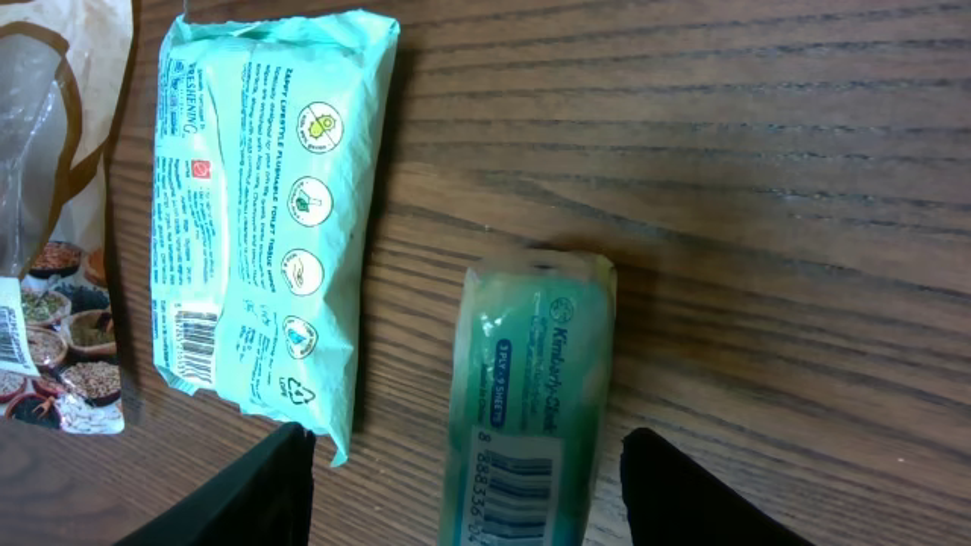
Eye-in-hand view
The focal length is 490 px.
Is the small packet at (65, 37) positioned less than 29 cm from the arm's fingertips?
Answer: Yes.
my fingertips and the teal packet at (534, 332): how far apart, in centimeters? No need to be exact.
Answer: About 3 cm.
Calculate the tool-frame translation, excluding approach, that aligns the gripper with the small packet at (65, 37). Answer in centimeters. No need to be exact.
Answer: Left: 15 cm, up: 7 cm.
